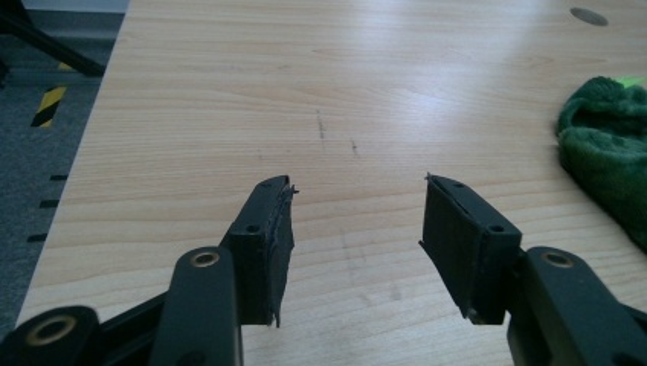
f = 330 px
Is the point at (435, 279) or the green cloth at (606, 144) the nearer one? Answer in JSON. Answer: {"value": "point at (435, 279)"}
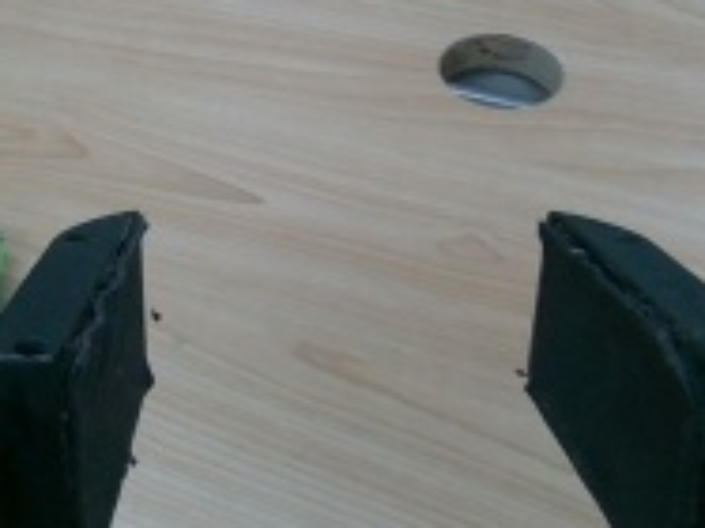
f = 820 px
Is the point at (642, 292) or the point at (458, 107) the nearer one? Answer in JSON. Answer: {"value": "point at (642, 292)"}
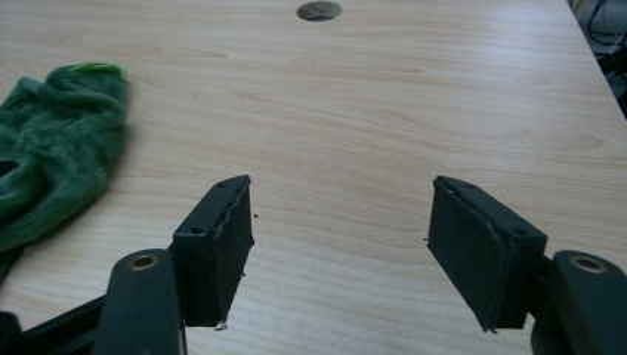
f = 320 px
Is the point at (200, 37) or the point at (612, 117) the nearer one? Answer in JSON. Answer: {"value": "point at (612, 117)"}
